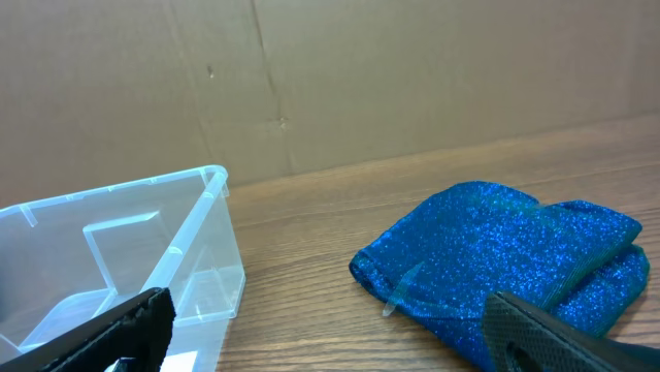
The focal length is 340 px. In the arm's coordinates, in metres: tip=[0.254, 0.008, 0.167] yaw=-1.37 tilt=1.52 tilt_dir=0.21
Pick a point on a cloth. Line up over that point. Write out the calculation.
Cloth: pixel (482, 242)
Spot straight below the gripper: below the image
Offset right in the image: about 0.113 m
Offset up in the image: about 0.175 m
Image right, in the arm's axes = (cos(yaw), sin(yaw)) = (cos(-1.37), sin(-1.37)) = (0.199, -0.980)
Image up, in the arm's axes = (-sin(yaw), cos(yaw)) = (0.980, 0.199)
Move = offset right * image right + offset up * image up = 0.113 * (0.199, -0.980) + 0.175 * (0.980, 0.199) = (0.194, -0.076) m
Goal = tip + move = (0.254, 0.008) + (0.194, -0.076) = (0.448, -0.068) m
Distance to move = sqrt(0.194^2 + (-0.076)^2) = 0.208 m
Lined up before moving (within 0.02 m)? 0.208 >= 0.02, so no
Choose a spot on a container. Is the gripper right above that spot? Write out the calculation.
Container: pixel (101, 243)
Spot straight below the gripper: below the image
Offset right in the image: about -0.295 m
Offset up in the image: about 0.243 m
Image right, in the arm's axes = (cos(yaw), sin(yaw)) = (cos(-1.37), sin(-1.37)) = (0.199, -0.980)
Image up, in the arm's axes = (-sin(yaw), cos(yaw)) = (0.980, 0.199)
Move = offset right * image right + offset up * image up = -0.295 * (0.199, -0.980) + 0.243 * (0.980, 0.199) = (0.179, 0.337) m
Goal = tip + move = (0.254, 0.008) + (0.179, 0.337) = (0.433, 0.345) m
Distance to move = sqrt(0.179^2 + 0.337^2) = 0.382 m
Lined up (within 0.02 m)? 0.382 >= 0.02, so no
